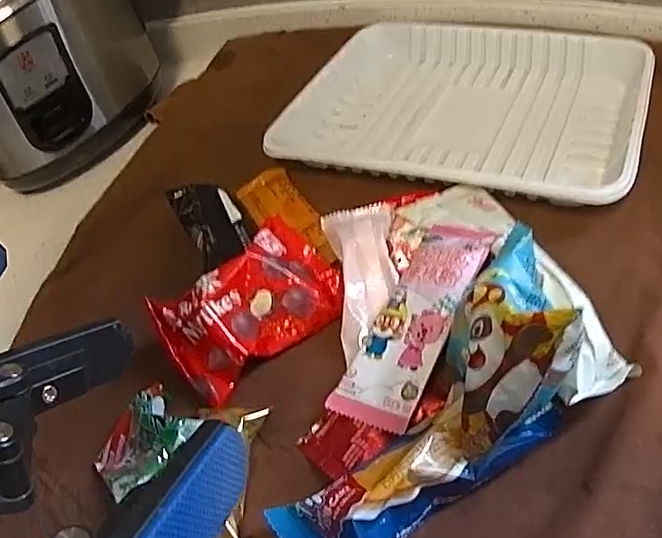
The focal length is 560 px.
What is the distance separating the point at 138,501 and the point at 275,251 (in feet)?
0.799

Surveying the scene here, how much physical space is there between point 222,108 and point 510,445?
417mm

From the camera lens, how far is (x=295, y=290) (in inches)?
12.49

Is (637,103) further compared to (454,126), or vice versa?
(454,126)

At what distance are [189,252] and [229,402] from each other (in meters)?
0.135

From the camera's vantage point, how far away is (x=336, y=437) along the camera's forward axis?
26.9cm

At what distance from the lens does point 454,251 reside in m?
0.286

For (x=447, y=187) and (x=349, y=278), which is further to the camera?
(x=447, y=187)

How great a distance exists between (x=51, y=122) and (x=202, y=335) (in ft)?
1.137

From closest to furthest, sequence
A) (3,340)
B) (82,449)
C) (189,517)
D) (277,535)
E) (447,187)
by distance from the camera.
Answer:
(189,517) < (277,535) < (82,449) < (447,187) < (3,340)

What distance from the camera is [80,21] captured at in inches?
18.83

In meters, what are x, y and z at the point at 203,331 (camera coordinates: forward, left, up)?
(0.303, 0.072, -0.034)

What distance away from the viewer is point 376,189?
0.387 m

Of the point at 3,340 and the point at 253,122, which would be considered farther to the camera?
the point at 253,122

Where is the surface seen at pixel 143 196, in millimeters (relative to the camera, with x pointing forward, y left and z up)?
(460, 165, 61)

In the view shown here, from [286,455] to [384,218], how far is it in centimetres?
15.1

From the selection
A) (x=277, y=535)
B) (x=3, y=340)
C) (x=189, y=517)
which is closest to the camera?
(x=189, y=517)

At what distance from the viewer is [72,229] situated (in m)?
0.495

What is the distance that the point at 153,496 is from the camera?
8.6 centimetres

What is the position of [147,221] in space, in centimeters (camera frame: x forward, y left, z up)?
(43.7, 15.2, 3.7)

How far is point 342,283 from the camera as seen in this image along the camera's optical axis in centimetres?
33.3

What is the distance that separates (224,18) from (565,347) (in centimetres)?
56.9

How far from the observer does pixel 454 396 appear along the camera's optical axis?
0.247 m
